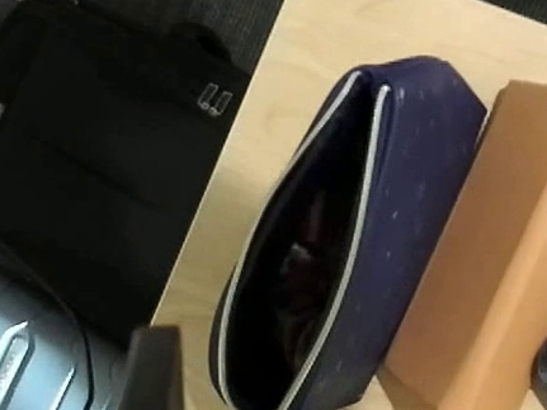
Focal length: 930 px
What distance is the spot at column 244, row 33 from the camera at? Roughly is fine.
Around 134 centimetres.
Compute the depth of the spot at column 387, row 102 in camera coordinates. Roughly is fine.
Approximately 37 centimetres.
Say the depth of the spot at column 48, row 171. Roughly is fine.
Somewhere near 117 centimetres.
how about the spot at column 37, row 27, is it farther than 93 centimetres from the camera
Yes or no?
Yes.
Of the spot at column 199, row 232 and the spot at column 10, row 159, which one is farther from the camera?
The spot at column 10, row 159 sits farther back.
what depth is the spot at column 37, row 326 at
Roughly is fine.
About 120 centimetres.
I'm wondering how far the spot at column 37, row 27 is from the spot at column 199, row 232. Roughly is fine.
It comes to 77 centimetres.
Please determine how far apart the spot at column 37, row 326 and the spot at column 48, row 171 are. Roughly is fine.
Around 20 centimetres, point to point.
